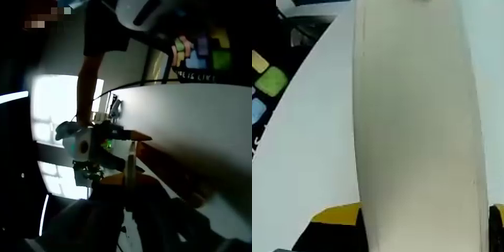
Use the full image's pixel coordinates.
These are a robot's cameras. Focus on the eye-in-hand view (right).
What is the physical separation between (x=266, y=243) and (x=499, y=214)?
0.577 feet

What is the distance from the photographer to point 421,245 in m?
0.081

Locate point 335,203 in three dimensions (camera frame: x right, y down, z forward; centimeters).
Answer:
(-3.4, 5.8, 15.8)

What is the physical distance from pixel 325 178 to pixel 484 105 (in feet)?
0.481

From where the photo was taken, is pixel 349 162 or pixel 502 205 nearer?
pixel 502 205

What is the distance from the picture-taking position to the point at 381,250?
3.25 inches

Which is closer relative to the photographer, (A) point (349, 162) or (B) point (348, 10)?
(A) point (349, 162)

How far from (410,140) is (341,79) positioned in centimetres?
14.5

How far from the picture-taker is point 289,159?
0.597 feet

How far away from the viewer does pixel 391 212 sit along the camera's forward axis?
0.084 meters

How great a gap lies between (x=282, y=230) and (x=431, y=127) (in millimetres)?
150

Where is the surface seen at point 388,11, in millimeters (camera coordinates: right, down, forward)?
(3, -54, 94)

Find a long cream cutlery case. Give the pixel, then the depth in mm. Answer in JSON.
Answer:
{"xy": [413, 119], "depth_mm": 87}

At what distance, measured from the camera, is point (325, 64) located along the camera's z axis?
0.226 meters

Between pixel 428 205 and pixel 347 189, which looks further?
pixel 347 189

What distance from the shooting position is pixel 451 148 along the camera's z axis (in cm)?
8.4

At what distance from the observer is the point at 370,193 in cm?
8.6

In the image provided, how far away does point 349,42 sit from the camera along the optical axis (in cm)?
23.7
